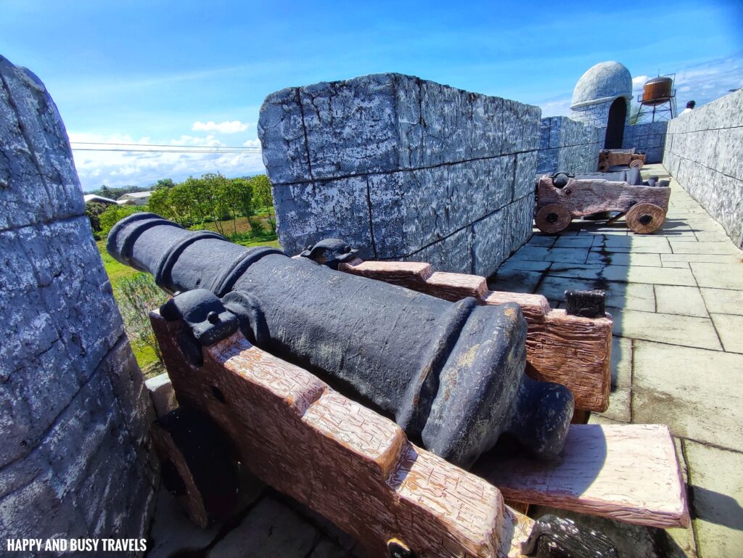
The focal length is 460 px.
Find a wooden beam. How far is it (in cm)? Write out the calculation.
Position in the image: (546, 329)
Edge pixels: (341, 264), (611, 375)
Apparent size = √((611 - 341)² + (375 - 264)²) = 292 px
Actual size ≈ 101.3 cm
Distance from the camera = focal length × actual size / apparent size = 460 × 101.3 / 292 = 159.6 cm
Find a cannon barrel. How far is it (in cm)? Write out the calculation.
Position in the image: (367, 339)
Edge pixels: (115, 228), (567, 425)
Apparent size = √((567 - 115)² + (425 - 228)²) = 493 px
Actual size ≈ 148.0 cm
Distance from the camera = focal length × actual size / apparent size = 460 × 148.0 / 493 = 138.1 cm
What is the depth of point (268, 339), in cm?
158.7
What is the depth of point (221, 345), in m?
1.485
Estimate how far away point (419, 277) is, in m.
1.898
